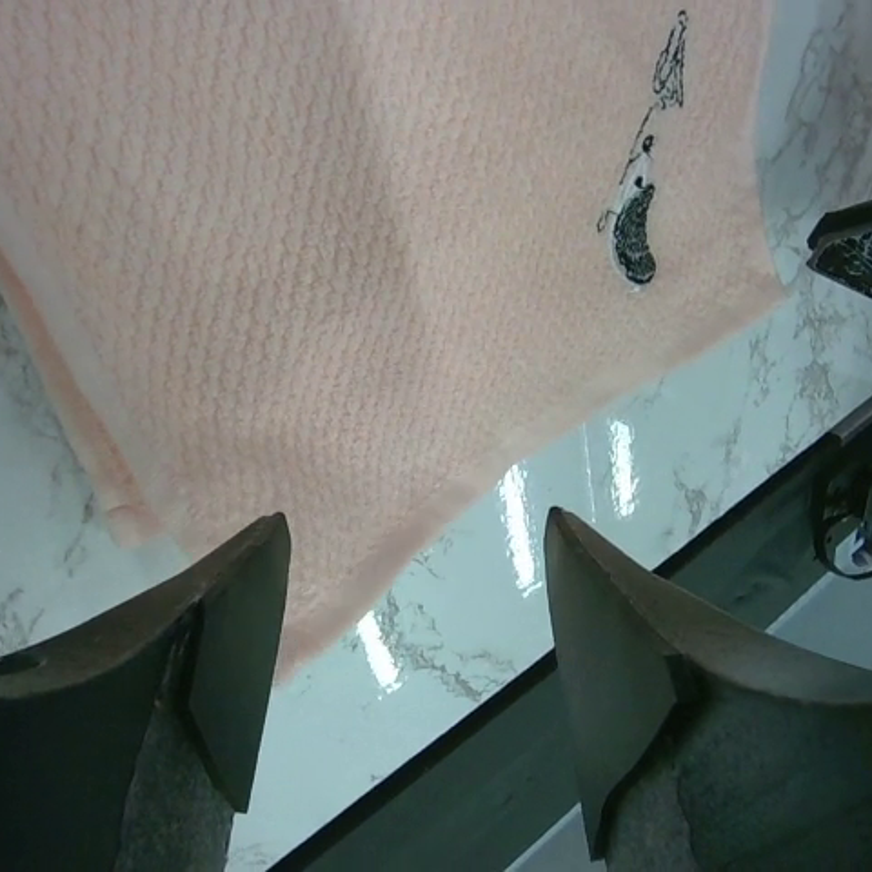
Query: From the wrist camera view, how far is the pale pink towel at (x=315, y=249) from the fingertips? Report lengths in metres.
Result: 0.082
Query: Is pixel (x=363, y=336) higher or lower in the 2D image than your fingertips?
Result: higher
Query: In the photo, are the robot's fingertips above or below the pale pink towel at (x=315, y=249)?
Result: below
